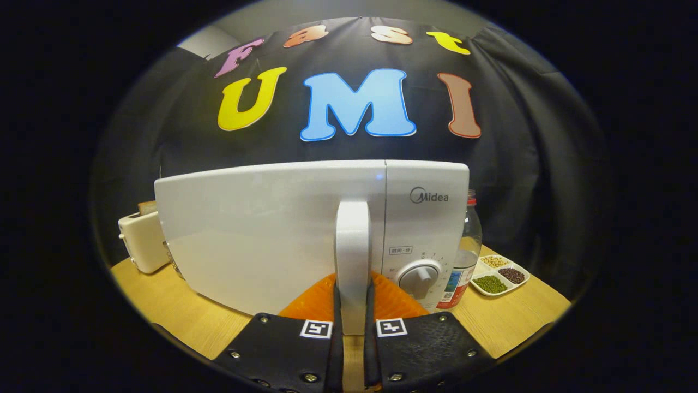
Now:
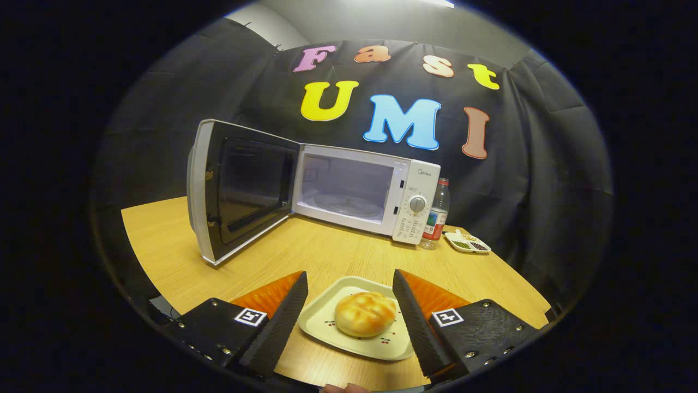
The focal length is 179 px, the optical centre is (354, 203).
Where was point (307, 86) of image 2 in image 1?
[226, 89]
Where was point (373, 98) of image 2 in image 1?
[307, 81]
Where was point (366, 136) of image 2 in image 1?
[304, 135]
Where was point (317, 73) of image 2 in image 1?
[238, 72]
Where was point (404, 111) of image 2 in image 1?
[355, 89]
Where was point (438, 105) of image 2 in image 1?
[402, 73]
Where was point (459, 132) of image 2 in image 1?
[440, 106]
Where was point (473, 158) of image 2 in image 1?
[465, 138]
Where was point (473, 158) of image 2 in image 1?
[466, 138]
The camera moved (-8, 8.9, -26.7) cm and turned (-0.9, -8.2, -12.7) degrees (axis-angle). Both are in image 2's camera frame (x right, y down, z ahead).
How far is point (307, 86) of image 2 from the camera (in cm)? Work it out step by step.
Same point in image 1: (226, 89)
Lens distortion: too large to triangulate
Depth ≈ 77.2 cm
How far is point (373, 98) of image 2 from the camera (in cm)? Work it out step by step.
Same point in image 1: (307, 81)
Lens distortion: too large to triangulate
Depth ≈ 70.9 cm
